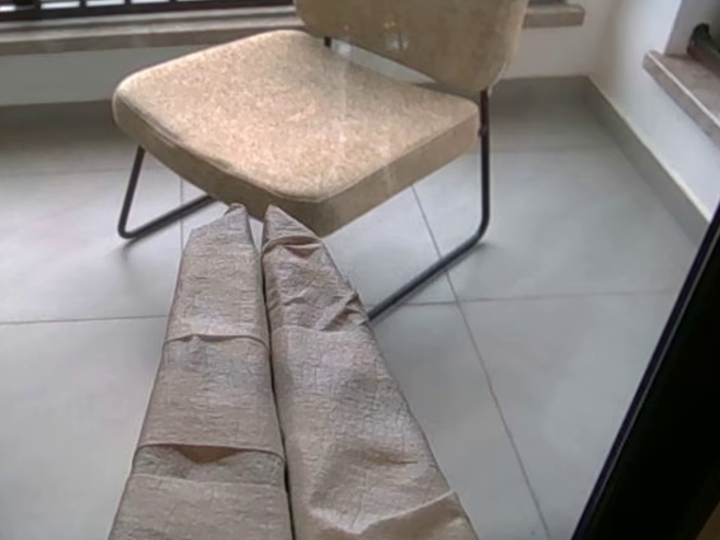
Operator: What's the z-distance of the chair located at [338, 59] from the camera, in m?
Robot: 1.75 m
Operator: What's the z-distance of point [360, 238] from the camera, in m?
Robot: 1.84 m
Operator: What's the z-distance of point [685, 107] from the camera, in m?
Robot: 1.89 m
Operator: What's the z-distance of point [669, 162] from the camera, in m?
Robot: 1.96 m
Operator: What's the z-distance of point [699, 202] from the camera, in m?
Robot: 1.87 m
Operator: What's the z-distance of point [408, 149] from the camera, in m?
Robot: 1.47 m
